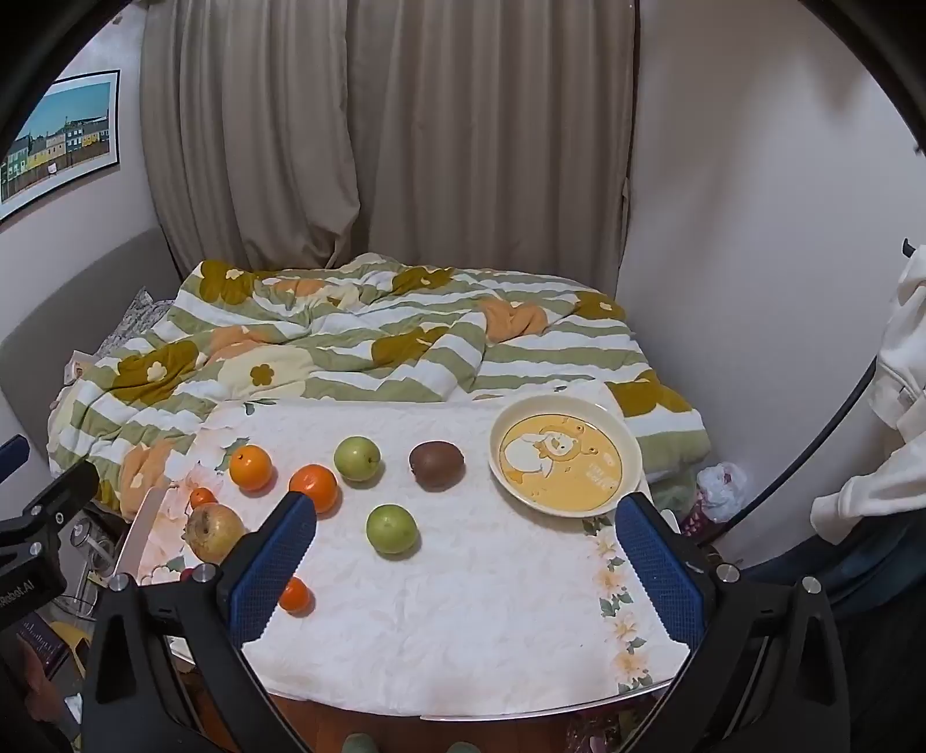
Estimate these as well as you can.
Input: Is the kiwi seen at (438,466) small enough across to fit a 8.7 centimetres opening? (yes/no)
Output: Yes.
Input: i need the depth for the green-striped floral quilt seen at (377,328)
Use centimeters.
Output: About 101.1 centimetres.
Input: I'm trying to figure out if the cream plate seen at (525,409) or the green apple seen at (355,456) is closer to the camera. Which?
Output: The green apple.
Input: The kiwi seen at (438,466) — depth, in centimeters?
Output: About 39.7 centimetres.
